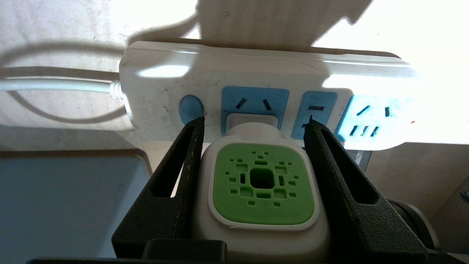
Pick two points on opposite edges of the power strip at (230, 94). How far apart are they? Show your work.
True size ≈ 15.1 cm
Endpoints: (122, 89), (415, 104)
Size in the image = sqrt((415 - 122)^2 + (104 - 89)^2) = 293 px
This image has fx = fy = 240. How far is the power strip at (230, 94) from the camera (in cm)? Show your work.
Depth = focal length * true size / size in the image = 240 * 15.1 / 293 = 12.4 cm
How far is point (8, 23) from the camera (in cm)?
13.4
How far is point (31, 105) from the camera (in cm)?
16.5
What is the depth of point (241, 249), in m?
0.07
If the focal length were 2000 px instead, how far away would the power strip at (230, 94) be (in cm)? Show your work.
Depth = focal length * true size / size in the image = 2000 * 15.1 / 293 = 103.1 cm
